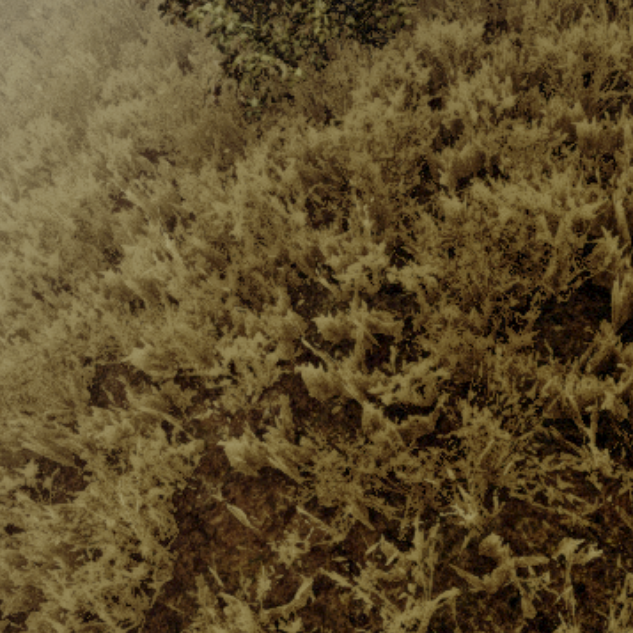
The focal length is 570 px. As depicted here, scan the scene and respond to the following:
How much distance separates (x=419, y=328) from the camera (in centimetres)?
334

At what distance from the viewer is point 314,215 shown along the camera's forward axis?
424cm

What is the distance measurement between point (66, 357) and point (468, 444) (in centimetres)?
259

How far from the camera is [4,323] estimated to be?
4.17 meters

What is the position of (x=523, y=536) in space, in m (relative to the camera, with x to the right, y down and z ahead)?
(0.95, 1.01, 2.59)

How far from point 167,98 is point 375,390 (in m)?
3.32

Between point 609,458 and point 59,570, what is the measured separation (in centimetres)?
278

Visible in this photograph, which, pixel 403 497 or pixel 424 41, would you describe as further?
pixel 424 41

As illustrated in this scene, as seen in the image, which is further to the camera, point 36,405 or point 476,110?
point 476,110

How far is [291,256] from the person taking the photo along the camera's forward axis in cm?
363

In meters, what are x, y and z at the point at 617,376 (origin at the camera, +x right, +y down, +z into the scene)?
(1.45, 0.29, 2.74)

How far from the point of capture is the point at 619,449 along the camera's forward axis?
8.77 ft

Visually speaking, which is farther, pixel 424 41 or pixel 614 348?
pixel 424 41

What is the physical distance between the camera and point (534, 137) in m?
3.41

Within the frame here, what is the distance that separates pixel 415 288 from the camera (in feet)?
10.7

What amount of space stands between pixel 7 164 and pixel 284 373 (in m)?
4.22

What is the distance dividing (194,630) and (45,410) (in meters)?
1.74

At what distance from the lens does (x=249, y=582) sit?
284cm

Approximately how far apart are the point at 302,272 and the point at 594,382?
206 cm

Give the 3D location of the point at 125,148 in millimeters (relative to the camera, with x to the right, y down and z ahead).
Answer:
(-1710, -1497, 5077)

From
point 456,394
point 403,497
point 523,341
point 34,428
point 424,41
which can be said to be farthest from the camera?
point 424,41

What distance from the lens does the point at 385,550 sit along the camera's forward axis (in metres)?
2.61

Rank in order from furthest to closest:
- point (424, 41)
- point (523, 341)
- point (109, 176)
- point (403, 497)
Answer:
point (109, 176), point (424, 41), point (403, 497), point (523, 341)
